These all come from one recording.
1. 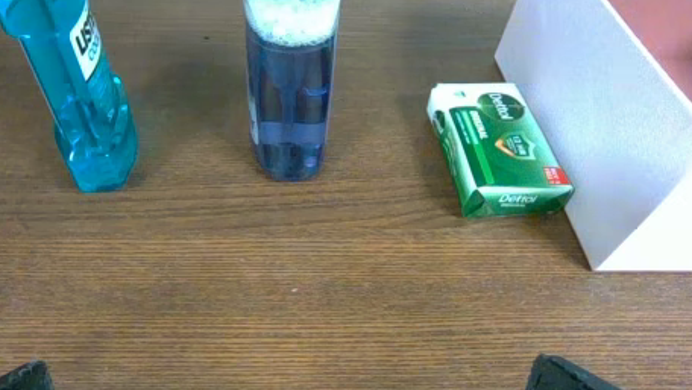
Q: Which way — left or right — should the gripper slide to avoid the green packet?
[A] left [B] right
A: A
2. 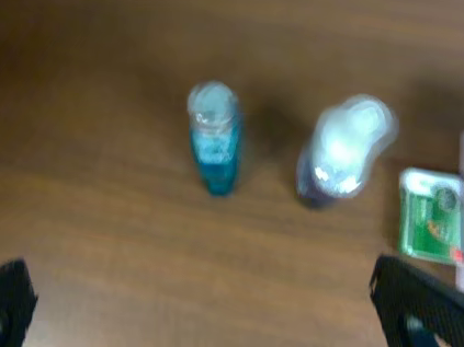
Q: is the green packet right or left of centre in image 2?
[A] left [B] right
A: B
